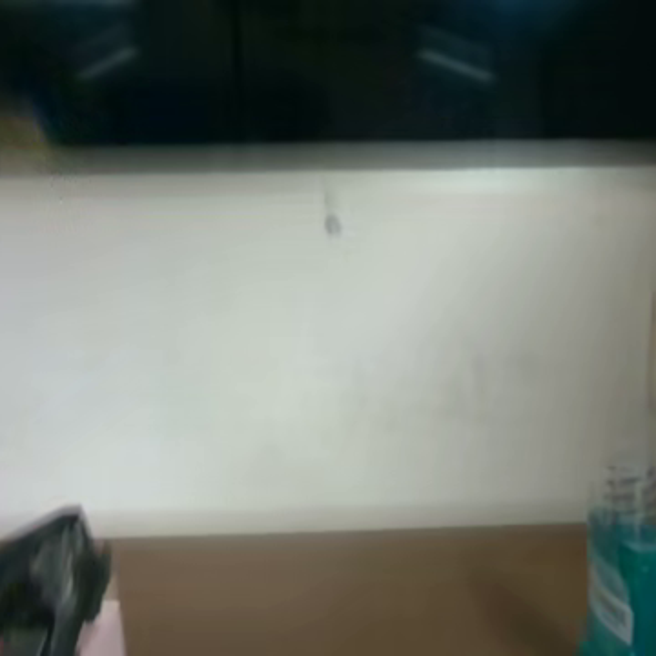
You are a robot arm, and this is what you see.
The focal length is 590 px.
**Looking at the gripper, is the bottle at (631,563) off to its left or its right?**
right

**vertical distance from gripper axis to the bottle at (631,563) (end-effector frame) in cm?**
20.5 down

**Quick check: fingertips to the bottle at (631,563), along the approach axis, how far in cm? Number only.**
19.1

